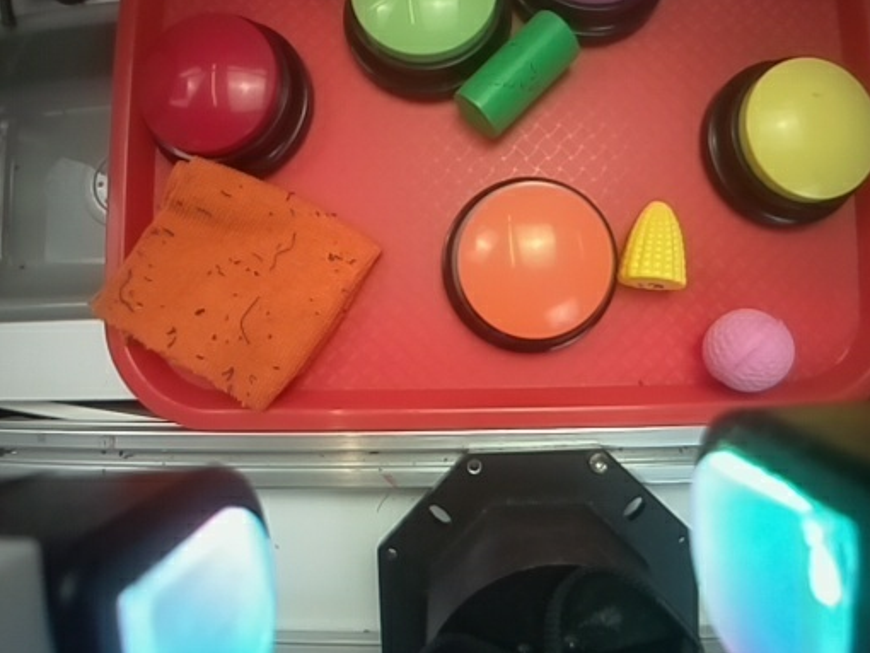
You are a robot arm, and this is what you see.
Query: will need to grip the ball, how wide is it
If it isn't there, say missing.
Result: The ball: about 43 millimetres.
